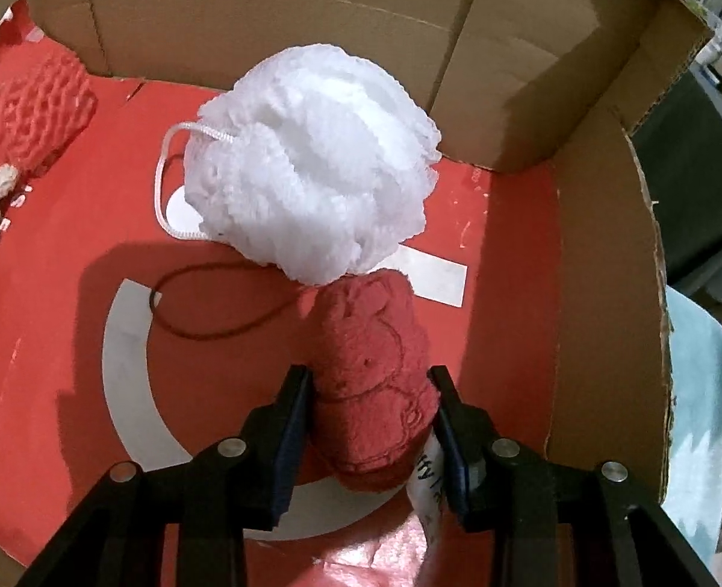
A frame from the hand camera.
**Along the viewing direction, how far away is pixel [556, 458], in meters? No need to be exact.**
approx. 0.10 m

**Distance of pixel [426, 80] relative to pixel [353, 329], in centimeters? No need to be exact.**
approx. 12 cm

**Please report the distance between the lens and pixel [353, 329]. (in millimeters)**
approx. 111 mm

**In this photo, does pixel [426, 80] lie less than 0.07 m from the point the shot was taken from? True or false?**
false

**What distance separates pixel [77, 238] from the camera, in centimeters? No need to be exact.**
approx. 13 cm

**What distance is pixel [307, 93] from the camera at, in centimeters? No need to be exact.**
approx. 10 cm

